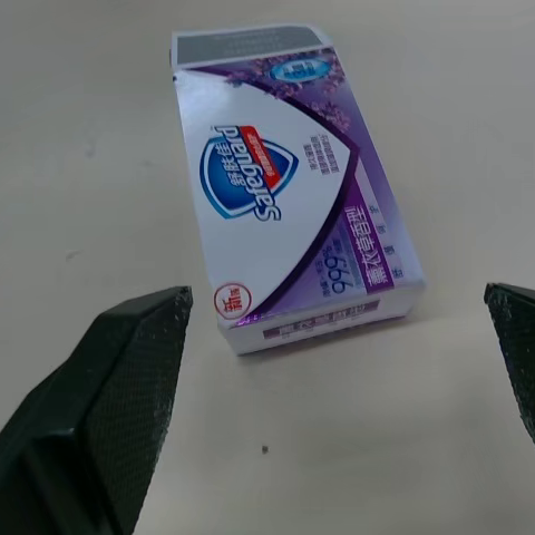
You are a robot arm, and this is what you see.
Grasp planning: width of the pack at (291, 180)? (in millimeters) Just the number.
59
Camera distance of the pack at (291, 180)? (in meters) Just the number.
0.135
